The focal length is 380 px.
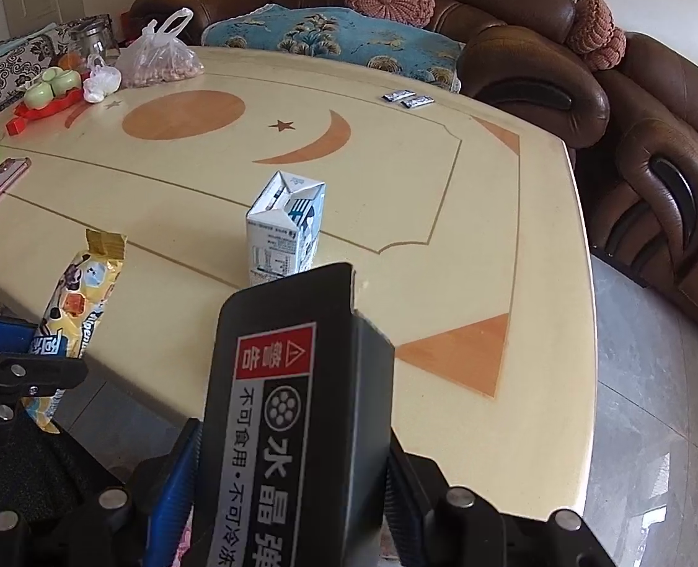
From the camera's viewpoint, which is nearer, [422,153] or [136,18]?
[422,153]

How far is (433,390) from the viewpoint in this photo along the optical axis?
0.935 feet

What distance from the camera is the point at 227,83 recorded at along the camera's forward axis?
0.63m

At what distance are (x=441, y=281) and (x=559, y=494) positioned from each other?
8.71 inches

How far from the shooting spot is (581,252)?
1.441 ft

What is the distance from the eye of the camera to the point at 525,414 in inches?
11.12

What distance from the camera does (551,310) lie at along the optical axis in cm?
36.2

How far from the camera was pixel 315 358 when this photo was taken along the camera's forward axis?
0.09 m

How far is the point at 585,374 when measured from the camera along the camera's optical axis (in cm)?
31.8

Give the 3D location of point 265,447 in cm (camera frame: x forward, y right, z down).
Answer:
(8.4, -1.9, 3.9)

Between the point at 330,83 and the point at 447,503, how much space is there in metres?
0.73

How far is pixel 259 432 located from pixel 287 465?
0.01 metres

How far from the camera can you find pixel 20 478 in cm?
20.9

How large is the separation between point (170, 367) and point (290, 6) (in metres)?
1.79

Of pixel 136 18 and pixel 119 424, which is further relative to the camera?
pixel 136 18

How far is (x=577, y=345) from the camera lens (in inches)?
13.31

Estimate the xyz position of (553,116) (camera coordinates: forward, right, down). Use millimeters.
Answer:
(959, 634, -514)

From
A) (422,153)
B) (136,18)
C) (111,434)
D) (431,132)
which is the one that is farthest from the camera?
(136,18)

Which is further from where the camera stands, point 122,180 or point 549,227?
point 549,227

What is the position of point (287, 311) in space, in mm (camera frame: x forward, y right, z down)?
(100, -16, 7)

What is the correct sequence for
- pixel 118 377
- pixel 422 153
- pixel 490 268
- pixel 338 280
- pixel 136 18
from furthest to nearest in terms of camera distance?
pixel 136 18, pixel 422 153, pixel 490 268, pixel 118 377, pixel 338 280

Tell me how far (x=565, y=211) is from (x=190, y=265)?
50.6 cm

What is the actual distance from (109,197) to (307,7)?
1.57 meters
